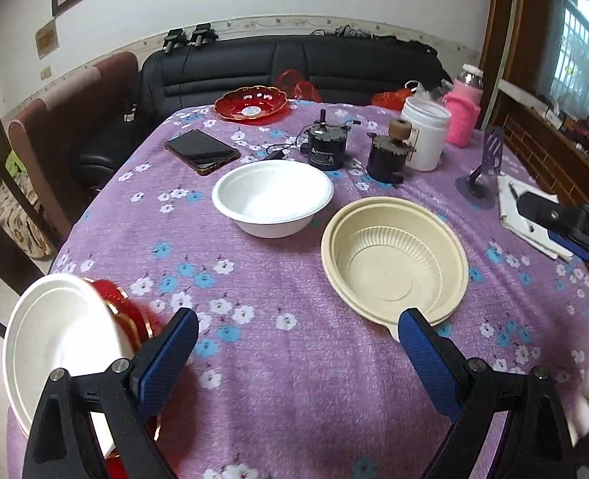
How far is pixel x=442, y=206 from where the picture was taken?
31.9 cm
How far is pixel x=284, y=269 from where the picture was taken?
26.4 cm
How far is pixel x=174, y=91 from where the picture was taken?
116.5 cm
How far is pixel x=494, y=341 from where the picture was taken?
20.0 cm
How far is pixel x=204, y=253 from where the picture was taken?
27.4 cm
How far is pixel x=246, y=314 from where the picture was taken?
23.2 cm
